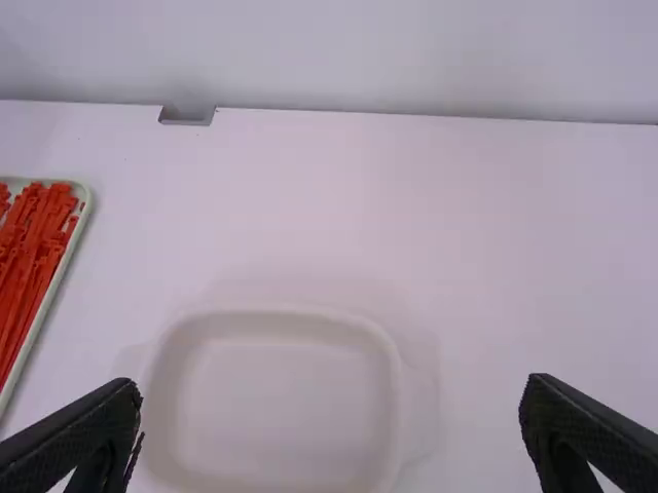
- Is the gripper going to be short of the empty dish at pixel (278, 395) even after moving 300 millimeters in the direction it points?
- No.
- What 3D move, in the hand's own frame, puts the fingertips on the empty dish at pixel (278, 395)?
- Left 43 millimeters, then down 171 millimeters, then forward 168 millimeters.
